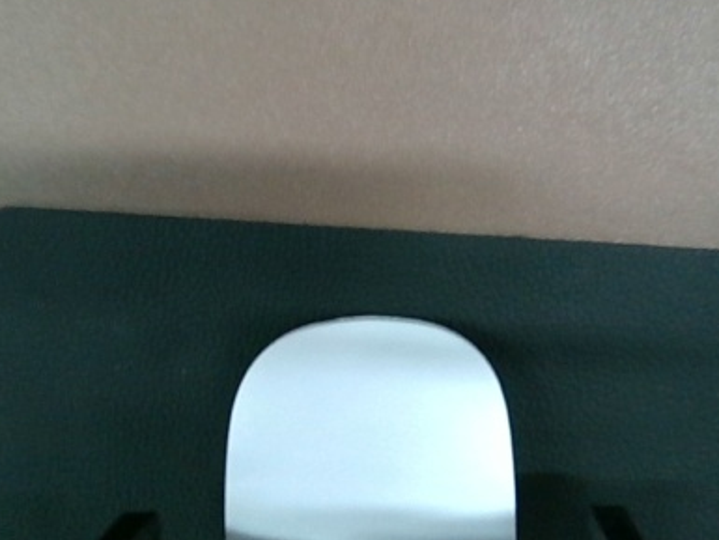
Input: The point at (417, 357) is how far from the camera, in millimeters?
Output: 149mm
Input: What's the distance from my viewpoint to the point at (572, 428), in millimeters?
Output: 157mm
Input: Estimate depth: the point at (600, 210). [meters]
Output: 0.148m
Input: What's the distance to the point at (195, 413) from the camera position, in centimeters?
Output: 16.5cm
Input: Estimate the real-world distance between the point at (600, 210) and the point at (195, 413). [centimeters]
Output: 9.9cm
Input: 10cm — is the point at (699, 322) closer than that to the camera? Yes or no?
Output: no
